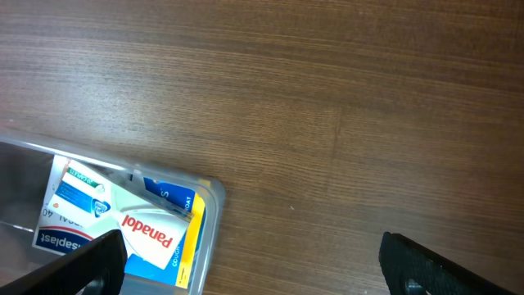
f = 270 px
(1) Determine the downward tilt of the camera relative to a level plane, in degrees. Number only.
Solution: 86
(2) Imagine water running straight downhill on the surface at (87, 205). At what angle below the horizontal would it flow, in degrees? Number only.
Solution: 5
